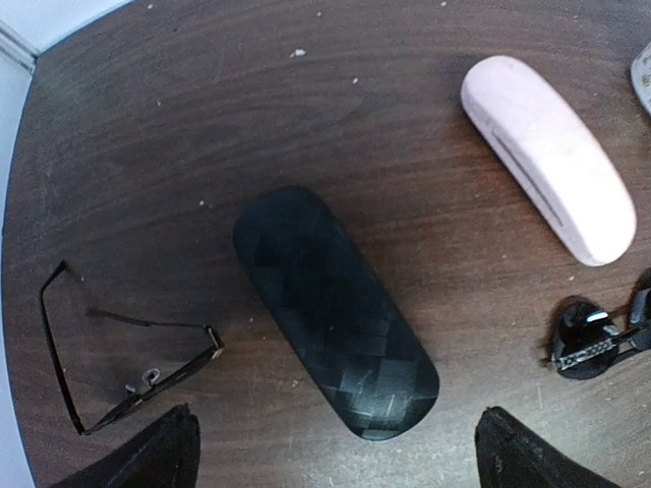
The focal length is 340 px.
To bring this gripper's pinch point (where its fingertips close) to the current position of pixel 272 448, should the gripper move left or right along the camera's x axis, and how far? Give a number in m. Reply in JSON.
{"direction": "left", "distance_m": 0.043}

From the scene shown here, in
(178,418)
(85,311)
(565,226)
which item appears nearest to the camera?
(178,418)

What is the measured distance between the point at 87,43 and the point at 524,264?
50.2 centimetres

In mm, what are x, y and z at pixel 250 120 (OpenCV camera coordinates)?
(-62, -100, 238)

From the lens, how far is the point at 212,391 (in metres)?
0.213

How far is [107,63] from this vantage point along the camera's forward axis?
10.65 inches

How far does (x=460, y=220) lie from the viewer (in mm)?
212

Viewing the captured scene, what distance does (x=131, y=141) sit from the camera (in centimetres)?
24.9

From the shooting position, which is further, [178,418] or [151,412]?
[151,412]

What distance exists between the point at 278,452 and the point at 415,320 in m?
0.128

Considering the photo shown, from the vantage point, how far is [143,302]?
22.7cm

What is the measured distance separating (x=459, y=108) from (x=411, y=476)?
25.9 centimetres

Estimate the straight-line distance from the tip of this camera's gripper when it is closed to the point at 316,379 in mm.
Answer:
80

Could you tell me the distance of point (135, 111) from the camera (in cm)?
25.3

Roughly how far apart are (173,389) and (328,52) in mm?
282

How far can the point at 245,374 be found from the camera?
21.2 cm

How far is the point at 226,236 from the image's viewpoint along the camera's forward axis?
0.227 meters

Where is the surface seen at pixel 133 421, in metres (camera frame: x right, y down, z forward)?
(-0.157, 0.130, 0.215)

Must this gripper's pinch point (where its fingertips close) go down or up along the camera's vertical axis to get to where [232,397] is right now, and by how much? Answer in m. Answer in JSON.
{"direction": "down", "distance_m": 0.043}

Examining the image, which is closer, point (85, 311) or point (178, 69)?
point (85, 311)

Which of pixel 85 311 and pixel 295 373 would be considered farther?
pixel 85 311

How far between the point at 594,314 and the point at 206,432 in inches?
11.15

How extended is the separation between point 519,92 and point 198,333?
26.8 centimetres

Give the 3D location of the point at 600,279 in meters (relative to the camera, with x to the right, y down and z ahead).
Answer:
(0.192, 0.018, 0.196)

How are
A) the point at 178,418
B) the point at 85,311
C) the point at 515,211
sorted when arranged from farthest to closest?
the point at 85,311 > the point at 515,211 > the point at 178,418

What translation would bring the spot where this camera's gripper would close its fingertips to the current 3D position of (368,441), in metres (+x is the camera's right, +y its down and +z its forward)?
(0.021, 0.068, 0.105)

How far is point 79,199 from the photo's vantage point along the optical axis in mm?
247
